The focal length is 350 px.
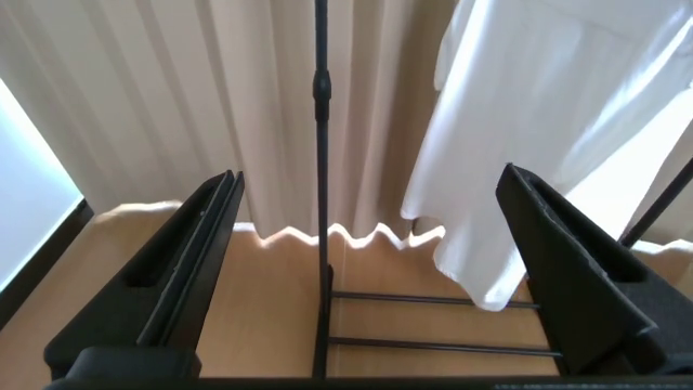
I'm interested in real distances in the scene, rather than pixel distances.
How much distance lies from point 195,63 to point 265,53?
0.21 m

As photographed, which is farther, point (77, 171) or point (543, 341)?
point (77, 171)

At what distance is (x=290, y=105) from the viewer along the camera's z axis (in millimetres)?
1065

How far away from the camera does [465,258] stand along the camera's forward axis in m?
0.92

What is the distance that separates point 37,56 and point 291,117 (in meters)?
0.76

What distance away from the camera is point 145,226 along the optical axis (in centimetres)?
147.9

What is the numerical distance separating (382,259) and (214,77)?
0.85 meters

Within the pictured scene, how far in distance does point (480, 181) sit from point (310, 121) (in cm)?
53.0

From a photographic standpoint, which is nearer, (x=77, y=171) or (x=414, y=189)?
(x=414, y=189)

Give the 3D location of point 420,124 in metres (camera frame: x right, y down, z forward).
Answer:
(0.231, -0.205, 1.065)

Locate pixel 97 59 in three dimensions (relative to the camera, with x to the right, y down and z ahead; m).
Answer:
(-0.714, -0.386, 1.023)

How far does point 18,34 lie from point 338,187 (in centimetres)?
102.5

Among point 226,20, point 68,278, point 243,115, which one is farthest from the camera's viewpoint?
point 68,278

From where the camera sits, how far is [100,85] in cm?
108.3

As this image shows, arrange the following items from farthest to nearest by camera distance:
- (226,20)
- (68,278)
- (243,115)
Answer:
1. (68,278)
2. (243,115)
3. (226,20)

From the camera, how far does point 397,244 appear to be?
4.626 ft

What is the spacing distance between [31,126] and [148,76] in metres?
0.59

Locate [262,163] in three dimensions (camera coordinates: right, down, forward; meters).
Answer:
(-0.277, -0.100, 1.210)

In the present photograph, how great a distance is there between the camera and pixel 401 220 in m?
1.34

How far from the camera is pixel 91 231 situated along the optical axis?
4.783ft

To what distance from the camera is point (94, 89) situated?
3.601 ft

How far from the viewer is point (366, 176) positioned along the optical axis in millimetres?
1203

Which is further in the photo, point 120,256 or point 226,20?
point 120,256
